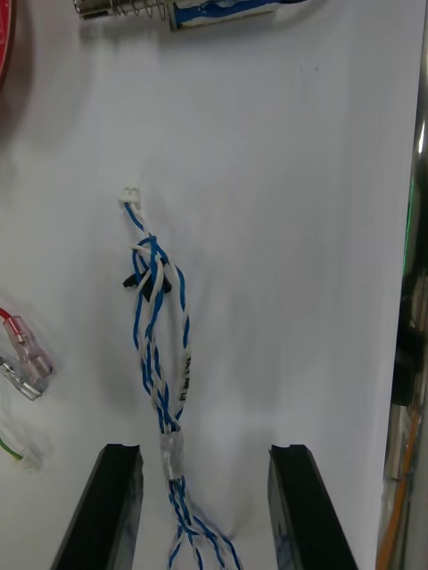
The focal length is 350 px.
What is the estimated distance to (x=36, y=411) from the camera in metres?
0.120

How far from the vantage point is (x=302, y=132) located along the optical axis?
0.334ft

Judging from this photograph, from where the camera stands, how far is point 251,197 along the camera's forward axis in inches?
4.15

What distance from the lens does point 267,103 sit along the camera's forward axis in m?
0.100

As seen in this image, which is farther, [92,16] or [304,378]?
[304,378]

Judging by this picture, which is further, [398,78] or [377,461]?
[377,461]

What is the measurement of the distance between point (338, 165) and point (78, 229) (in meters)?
0.081

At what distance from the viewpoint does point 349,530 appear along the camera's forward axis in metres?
0.130

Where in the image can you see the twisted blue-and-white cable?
(159,338)

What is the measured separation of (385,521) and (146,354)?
10.8 centimetres

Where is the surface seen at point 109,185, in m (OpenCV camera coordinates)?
(-0.029, -0.030, 0.105)

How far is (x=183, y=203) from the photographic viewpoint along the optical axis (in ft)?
0.347

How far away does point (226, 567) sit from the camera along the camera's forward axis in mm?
133

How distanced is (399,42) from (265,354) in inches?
3.89

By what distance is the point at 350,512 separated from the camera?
12.8 centimetres

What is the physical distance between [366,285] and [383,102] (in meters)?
0.054

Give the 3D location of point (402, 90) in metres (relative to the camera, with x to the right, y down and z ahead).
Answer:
(0.056, -0.056, 0.100)
